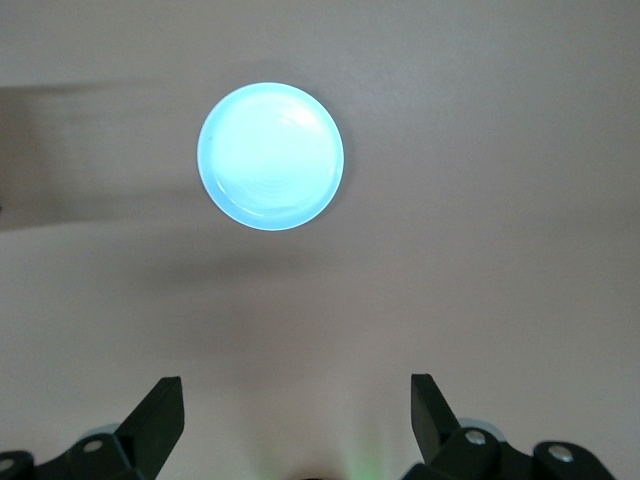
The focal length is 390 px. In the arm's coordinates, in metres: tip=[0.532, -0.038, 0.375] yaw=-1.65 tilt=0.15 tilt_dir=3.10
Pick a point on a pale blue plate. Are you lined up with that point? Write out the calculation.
Pale blue plate: pixel (270, 144)
Going straight down, the gripper lands at: (310, 214)
Gap right in the image ≈ -0.049 m
Gap up in the image ≈ 0.092 m
Image right, in the arm's axes = (cos(yaw), sin(yaw)) = (cos(-1.65), sin(-1.65)) = (-0.079, -0.997)
Image up, in the arm's axes = (-sin(yaw), cos(yaw)) = (0.997, -0.079)
Move = gap right × image right + gap up × image up = -0.049 × (-0.079, -0.997) + 0.092 × (0.997, -0.079) = (0.096, 0.042) m
Target = tip + move = (0.532, -0.038) + (0.096, 0.042) = (0.628, 0.004) m
Length of the move = √(0.096² + 0.042²) = 0.105 m
Lined up (within 0.02 m)? 0.105 ≥ 0.02, so no
